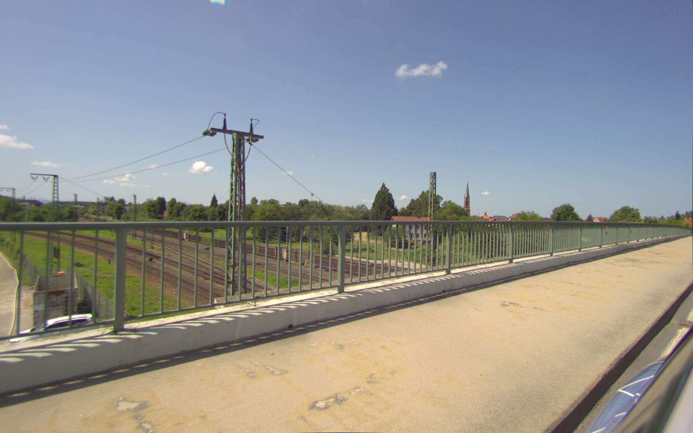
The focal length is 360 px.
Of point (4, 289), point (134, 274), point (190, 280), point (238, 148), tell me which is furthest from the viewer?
point (134, 274)

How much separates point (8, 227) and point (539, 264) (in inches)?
360

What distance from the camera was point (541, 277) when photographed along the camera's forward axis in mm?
7339

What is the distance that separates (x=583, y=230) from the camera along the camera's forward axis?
11.1m

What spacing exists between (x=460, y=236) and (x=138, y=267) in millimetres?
58931

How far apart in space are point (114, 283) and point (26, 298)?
904 centimetres

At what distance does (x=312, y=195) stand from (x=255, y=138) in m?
4.28

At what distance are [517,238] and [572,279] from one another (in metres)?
1.30

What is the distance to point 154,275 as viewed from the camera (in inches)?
1915

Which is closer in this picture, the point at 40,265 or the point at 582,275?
the point at 582,275

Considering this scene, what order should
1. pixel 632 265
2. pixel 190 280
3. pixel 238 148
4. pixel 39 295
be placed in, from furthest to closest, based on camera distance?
pixel 190 280 > pixel 39 295 > pixel 238 148 > pixel 632 265

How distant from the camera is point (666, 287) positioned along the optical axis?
264 inches

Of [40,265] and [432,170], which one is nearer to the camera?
[432,170]

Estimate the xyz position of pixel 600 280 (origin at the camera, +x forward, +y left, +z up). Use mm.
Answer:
(7202, -5203, -1312)

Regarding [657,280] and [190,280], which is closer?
[657,280]

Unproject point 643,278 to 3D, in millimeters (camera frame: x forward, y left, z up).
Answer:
(7652, -6435, -1347)

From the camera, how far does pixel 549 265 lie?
8.68m

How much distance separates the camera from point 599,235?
12485mm

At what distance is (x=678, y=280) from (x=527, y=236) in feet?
9.66

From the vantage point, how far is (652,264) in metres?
10.0

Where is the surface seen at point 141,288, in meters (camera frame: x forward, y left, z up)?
(40.56, 22.66, -8.33)

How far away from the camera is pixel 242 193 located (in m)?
16.2

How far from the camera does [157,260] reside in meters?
62.3
